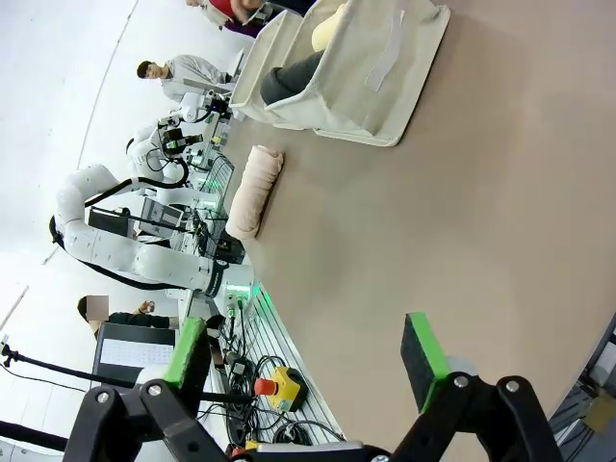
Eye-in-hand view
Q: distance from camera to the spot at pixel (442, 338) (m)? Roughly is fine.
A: ~0.3 m
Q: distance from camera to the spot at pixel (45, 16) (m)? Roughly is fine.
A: ~3.5 m
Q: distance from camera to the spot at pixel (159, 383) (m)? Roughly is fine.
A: ~0.1 m
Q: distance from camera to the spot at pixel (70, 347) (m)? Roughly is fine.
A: ~3.1 m
